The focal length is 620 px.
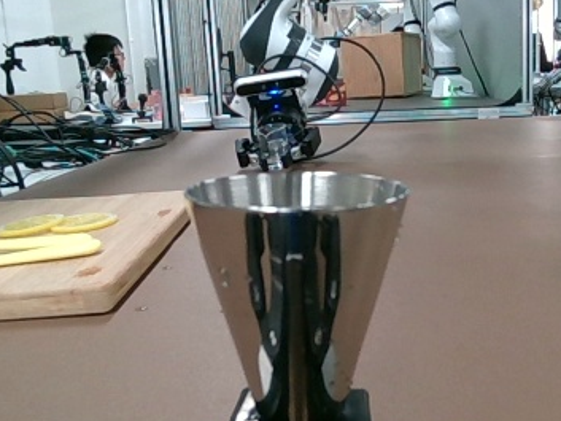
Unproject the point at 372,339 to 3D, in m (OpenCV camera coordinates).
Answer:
(0.049, 0.068, 0.326)

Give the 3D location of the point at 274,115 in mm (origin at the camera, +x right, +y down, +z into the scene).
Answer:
(-8, -135, 875)

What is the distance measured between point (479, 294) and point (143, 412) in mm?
212

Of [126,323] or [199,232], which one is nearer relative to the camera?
[199,232]

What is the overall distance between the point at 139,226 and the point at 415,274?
25.1 centimetres

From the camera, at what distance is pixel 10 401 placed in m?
0.29

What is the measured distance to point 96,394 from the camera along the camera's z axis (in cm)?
29.3

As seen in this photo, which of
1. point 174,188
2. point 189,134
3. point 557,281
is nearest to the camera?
point 557,281

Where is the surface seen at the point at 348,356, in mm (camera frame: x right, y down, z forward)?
(14, 29, 124)

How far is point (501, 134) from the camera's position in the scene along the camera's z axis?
127.4 cm

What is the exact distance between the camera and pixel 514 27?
7.985ft

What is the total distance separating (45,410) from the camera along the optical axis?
282 millimetres

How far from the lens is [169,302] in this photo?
1.332 ft

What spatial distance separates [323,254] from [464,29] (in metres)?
3.17

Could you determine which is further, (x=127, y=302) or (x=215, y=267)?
(x=127, y=302)

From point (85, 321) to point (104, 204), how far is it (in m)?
0.30

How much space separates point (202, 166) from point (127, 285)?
0.64 metres

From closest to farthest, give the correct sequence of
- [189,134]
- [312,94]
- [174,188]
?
[174,188]
[312,94]
[189,134]

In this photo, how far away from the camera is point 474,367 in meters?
0.28

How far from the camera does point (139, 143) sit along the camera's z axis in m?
1.51

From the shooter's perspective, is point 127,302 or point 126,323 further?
point 127,302

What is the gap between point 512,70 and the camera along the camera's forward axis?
8.182 ft

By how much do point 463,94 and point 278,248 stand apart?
3.02 meters
